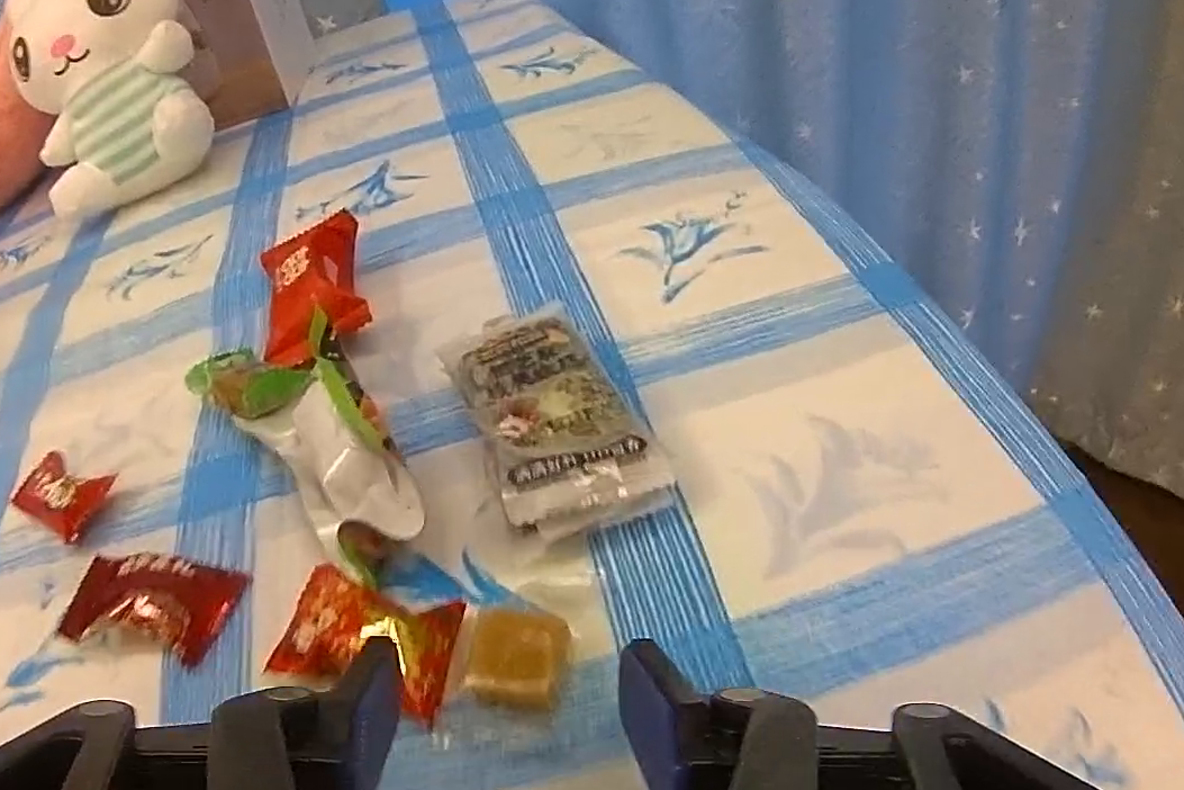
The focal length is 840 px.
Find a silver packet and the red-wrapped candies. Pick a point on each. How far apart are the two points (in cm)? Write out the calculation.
Silver packet: pixel (561, 407), depth ≈ 22.6 cm
Red-wrapped candies: pixel (148, 601), depth ≈ 22.1 cm
Difference across the image ≈ 12.8 cm
Depth difference = 22.6 - 22.1 = 0.5 cm
Total distance = sqrt(difference across the image^2 + depth difference^2) = sqrt(12.8^2 + 0.5^2) = 12.8 cm
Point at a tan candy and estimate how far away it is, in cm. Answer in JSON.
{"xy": [516, 656], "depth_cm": 18.9}
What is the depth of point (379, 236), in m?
0.354
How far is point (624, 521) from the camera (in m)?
0.216
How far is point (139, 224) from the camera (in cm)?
44.0
